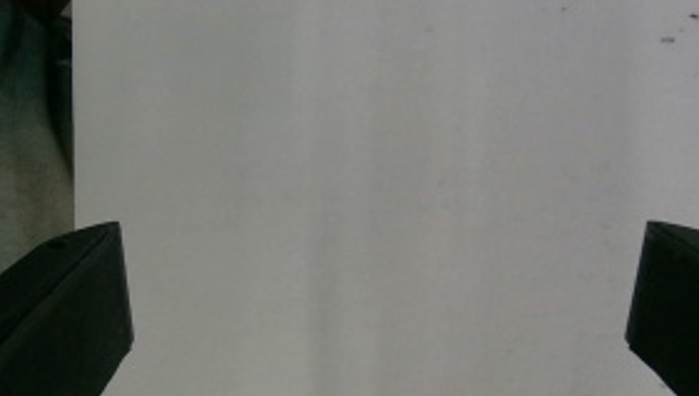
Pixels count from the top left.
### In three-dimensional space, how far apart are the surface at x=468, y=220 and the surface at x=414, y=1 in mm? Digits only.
85

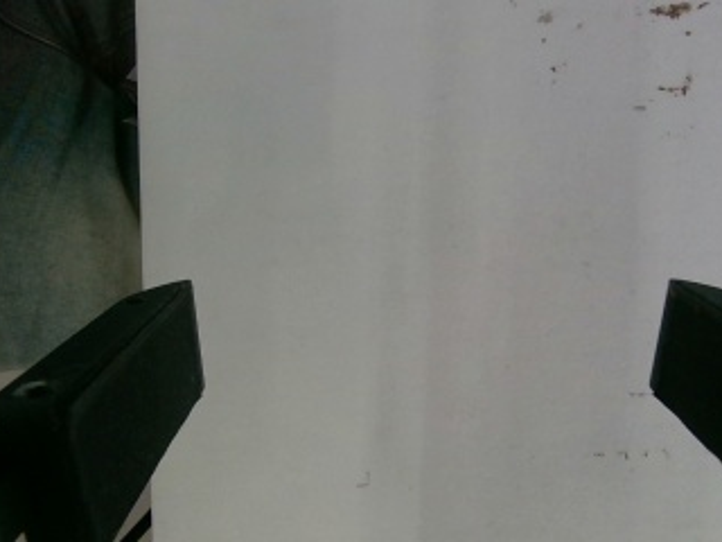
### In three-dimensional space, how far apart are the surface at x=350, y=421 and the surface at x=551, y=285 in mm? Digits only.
110

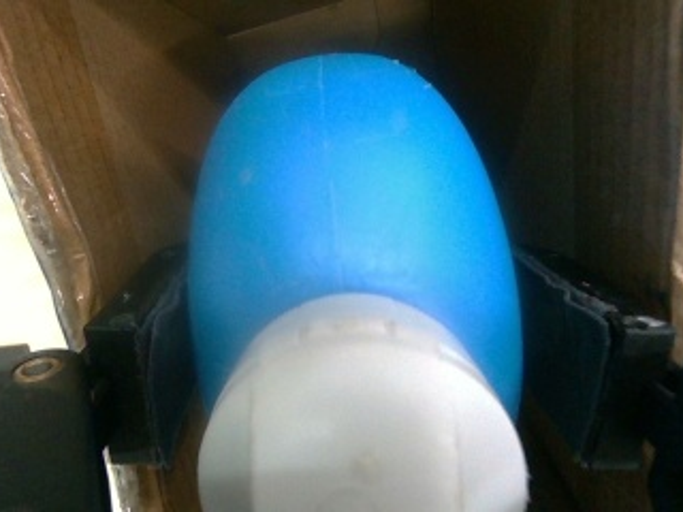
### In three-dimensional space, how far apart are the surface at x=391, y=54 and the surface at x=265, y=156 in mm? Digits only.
163

